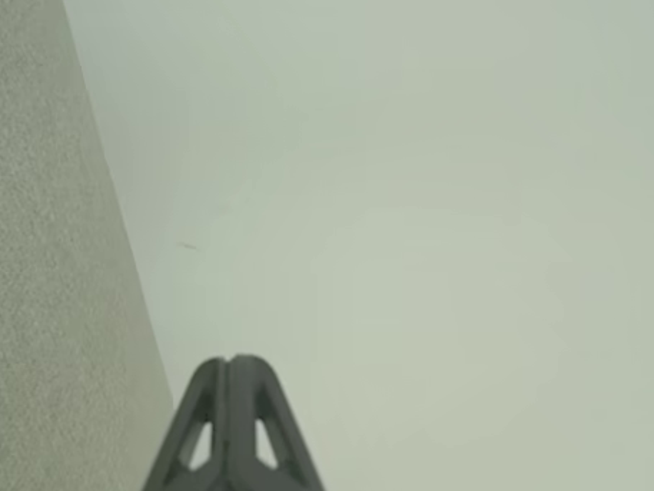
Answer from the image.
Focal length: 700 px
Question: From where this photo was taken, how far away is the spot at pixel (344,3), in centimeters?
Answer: 55.1 centimeters

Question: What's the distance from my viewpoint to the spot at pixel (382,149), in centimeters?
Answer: 59.7 centimeters

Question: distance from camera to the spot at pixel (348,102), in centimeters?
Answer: 58.0 centimeters

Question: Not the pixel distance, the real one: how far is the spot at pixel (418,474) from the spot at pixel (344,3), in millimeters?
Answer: 458 millimeters

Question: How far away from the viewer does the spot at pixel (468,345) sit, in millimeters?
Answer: 670 millimeters

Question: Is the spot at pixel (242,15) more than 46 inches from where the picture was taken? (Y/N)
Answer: N

